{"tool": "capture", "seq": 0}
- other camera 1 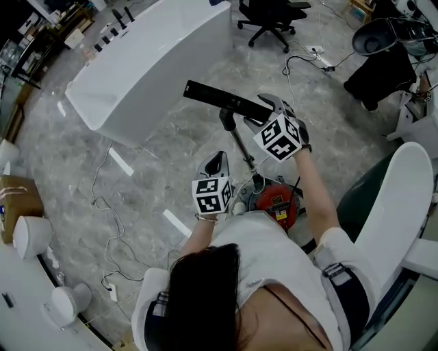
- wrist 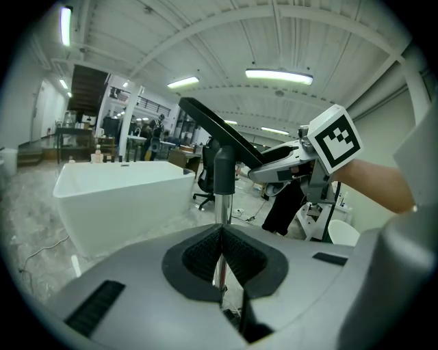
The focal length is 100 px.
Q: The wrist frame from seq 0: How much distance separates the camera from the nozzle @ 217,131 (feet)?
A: 0.6
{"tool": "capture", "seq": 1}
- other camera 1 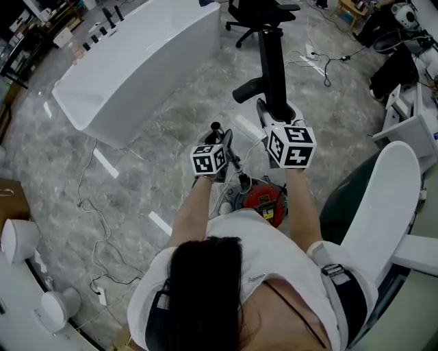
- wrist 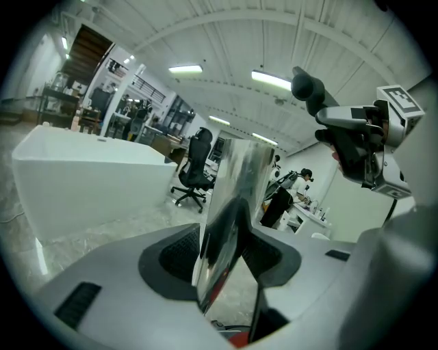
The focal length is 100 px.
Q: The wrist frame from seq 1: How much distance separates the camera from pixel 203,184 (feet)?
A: 4.7
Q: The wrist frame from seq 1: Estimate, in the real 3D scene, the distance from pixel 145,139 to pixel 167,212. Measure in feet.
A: 12.5
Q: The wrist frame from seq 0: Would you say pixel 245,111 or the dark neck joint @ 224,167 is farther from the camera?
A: pixel 245,111
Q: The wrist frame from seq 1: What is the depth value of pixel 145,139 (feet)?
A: 11.5
